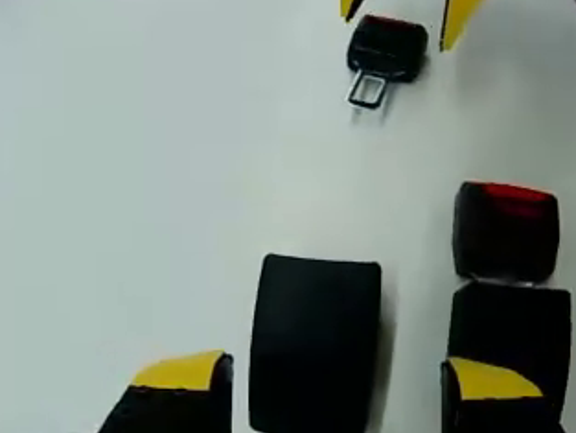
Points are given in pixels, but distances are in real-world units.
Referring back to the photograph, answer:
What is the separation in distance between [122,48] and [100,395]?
0.949 ft

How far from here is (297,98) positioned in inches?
9.80

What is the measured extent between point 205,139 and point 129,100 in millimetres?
85

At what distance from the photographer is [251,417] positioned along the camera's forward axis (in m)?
0.140

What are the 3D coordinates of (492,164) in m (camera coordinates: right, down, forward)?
(0.119, -0.028, 0.205)

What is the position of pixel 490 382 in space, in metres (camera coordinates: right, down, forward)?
(0.052, 0.045, 0.087)

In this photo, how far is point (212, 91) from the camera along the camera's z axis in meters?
0.264

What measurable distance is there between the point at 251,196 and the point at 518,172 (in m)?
0.156

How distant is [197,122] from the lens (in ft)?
0.820

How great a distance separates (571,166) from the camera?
0.196 m

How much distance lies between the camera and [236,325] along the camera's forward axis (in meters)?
0.181

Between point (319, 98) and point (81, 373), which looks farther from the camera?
point (319, 98)

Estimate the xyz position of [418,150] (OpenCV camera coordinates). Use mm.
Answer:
(76, -38, 217)

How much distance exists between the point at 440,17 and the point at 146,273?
0.977ft

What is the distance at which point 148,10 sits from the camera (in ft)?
1.149

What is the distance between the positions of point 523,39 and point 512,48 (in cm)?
2.3

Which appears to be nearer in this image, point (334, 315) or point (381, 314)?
point (334, 315)

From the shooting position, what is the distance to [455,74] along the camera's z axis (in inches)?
9.67

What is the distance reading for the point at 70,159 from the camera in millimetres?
251

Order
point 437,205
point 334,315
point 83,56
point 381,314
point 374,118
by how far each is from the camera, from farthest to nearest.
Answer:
point 83,56, point 374,118, point 437,205, point 381,314, point 334,315

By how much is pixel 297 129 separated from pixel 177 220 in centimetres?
9.0

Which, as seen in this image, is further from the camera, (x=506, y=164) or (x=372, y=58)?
(x=372, y=58)

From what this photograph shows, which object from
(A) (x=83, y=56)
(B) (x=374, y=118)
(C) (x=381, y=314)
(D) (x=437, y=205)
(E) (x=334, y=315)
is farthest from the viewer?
(A) (x=83, y=56)
